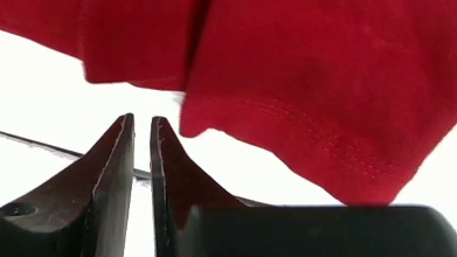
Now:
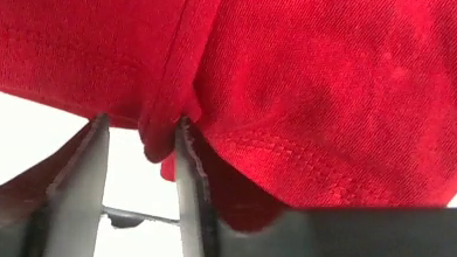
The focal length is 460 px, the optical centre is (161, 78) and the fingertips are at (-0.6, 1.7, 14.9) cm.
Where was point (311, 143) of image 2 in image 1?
[305, 104]
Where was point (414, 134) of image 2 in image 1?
[392, 97]
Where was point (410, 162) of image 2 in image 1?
[389, 122]
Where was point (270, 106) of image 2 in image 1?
[269, 73]
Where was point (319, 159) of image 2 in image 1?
[311, 118]
